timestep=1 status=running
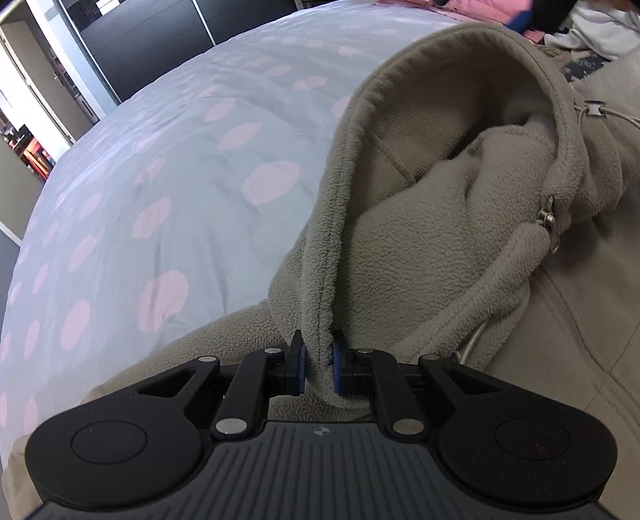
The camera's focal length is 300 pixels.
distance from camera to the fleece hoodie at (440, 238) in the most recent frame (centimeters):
14.4
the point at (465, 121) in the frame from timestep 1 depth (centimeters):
18.7
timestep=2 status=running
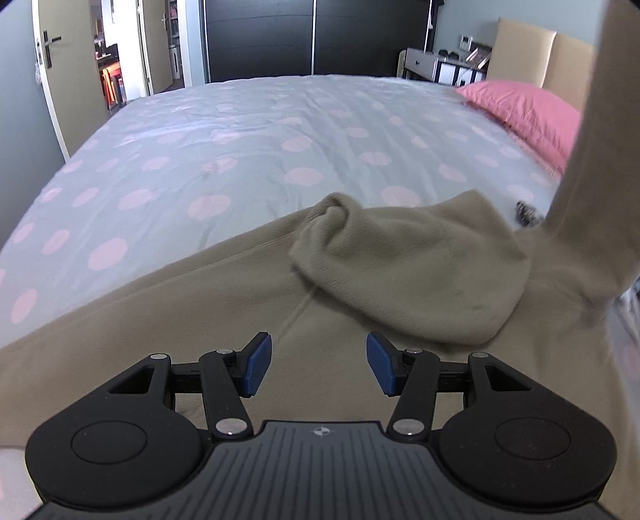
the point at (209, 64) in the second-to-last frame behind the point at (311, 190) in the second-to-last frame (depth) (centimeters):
47.3
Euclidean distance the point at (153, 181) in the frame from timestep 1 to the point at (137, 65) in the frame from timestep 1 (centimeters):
182.7
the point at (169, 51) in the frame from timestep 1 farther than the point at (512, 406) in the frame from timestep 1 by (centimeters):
142.5
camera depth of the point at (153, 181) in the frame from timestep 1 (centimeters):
42.2
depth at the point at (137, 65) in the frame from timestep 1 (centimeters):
143.0
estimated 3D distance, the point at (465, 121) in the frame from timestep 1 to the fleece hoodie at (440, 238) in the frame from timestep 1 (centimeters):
11.1
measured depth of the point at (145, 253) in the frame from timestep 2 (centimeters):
38.9
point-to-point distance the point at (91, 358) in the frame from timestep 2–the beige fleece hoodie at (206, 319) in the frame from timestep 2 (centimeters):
14.5
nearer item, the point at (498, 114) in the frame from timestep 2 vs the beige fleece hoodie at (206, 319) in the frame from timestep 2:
beige fleece hoodie at (206, 319) in the frame from timestep 2
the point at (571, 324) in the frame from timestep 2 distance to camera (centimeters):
28.5
